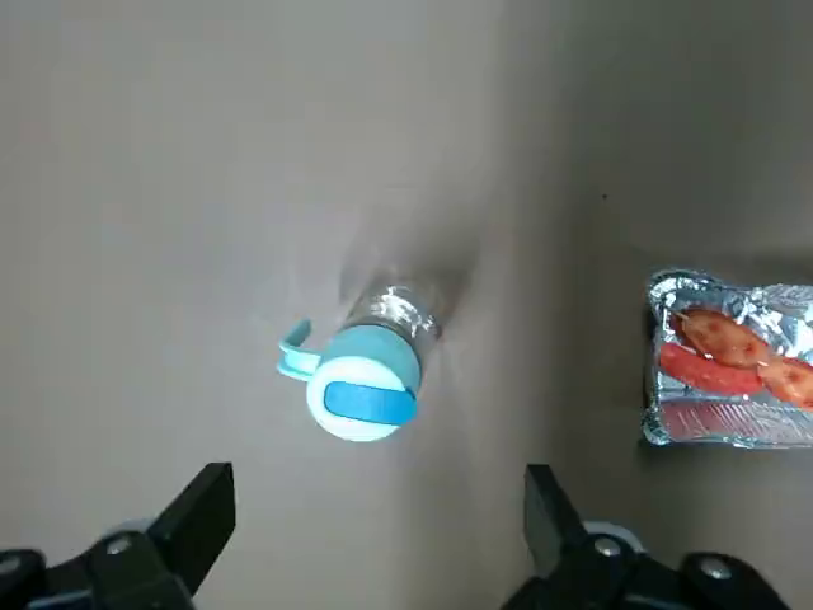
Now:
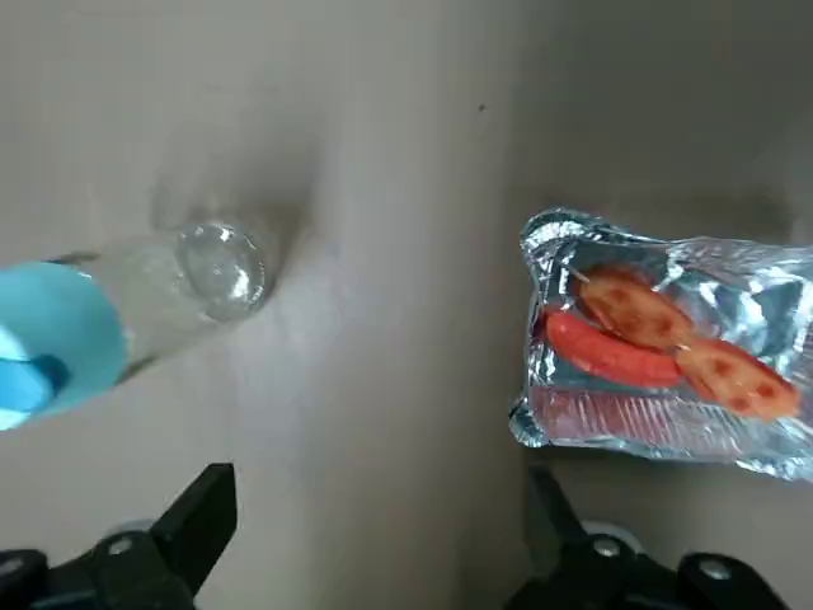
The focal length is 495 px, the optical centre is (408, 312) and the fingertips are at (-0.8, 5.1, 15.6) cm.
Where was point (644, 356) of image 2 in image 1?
[733, 372]
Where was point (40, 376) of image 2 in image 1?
[412, 401]
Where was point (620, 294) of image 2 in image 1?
[714, 326]
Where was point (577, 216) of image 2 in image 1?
[689, 273]
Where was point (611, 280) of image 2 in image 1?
[707, 317]
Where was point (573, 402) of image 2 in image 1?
[681, 410]
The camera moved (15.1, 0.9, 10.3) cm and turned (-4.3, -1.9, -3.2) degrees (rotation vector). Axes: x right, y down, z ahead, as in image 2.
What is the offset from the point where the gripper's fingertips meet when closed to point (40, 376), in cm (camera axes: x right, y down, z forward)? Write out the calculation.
Same point in image 1: (412, 401)
Lens distortion: small
With the camera's turn undone = (412, 401) rotated by (4.3, 1.9, 3.2) degrees = (424, 364)
Parallax in x = 424 - 40 = 384 px
Pixels from centre = 424 - 408 = 16 px
Depth = (focal length · move right - pixels from centre · move ahead) / parallax = (495 · 15.1 - 16 · 10.3) / 384 = (7474.5 - 164.8) / 384 = 7309.7 / 384 = 19.0 cm
Right of the camera ≈ -14.3 cm
Down from the camera ≈ 2.5 cm
From the fingertips = (right, down, depth) - fingertips = (-14.3, 2.5, 19.0) - (-0.8, 5.1, 15.6) = (-13.5, -2.6, 3.4) cm
Between the fingers? no
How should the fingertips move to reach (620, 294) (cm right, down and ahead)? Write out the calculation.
Same point in image 1: (714, 326)
Lens distortion: small
With the camera's turn undone = (714, 326) rotated by (4.3, 1.9, 3.2) degrees = (737, 307)
Parallax in x = 737 - 620 = 117 px
Pixels from centre = 737 - 408 = 329 px
Depth = (focal length · move right - pixels from centre · move ahead) / parallax = (495 · 15.1 - 329 · 10.3) / 117 = (7474.5 - 3388.7) / 117 = 4085.8 / 117 = 34.9 cm
Right of the camera = (x - centre x) · depth / focal length = (620 - 408) · 34.9 / 495 = 14.9 cm
Down from the camera = (y - centre y) · depth / focal length = (294 - 312) · 34.9 / 495 = -1.3 cm
From the fingertips = (right, down, depth) - fingertips = (14.9, -1.3, 34.9) - (-0.8, 5.1, 15.6) = (15.7, -6.4, 19.3) cm
Between the fingers? no
